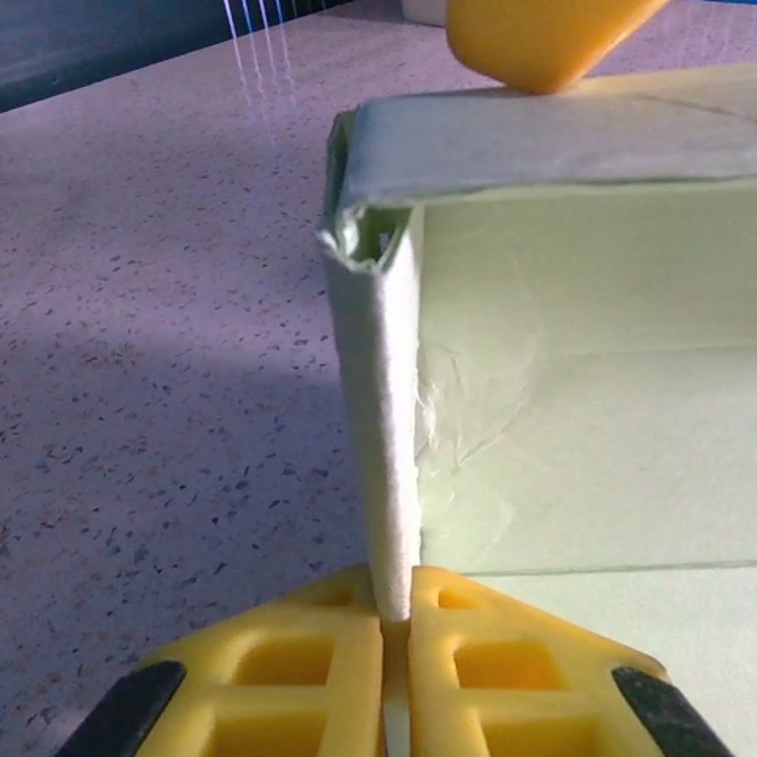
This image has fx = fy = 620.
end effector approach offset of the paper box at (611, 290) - 1.1 cm.
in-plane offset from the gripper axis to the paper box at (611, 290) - 2.8 cm to the right and 4.6 cm up.
